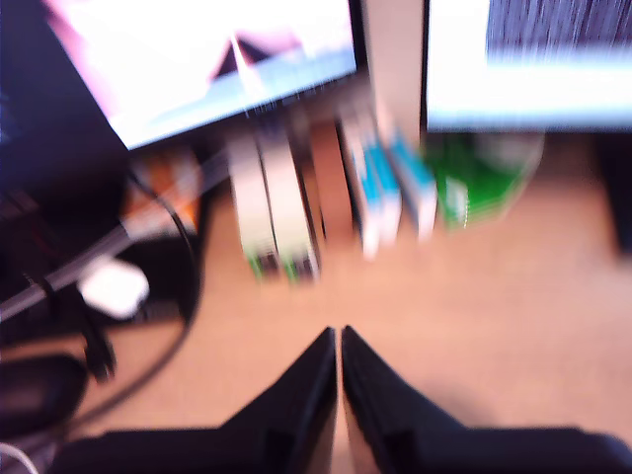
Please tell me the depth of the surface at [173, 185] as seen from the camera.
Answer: Its depth is about 0.511 meters.
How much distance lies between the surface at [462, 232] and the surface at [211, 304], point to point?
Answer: Somewhere around 0.266 meters.
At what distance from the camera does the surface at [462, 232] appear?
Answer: It's roughly 0.460 meters from the lens.
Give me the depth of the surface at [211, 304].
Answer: I'd estimate 0.452 meters.
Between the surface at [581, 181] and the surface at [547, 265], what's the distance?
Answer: Just about 0.120 meters.
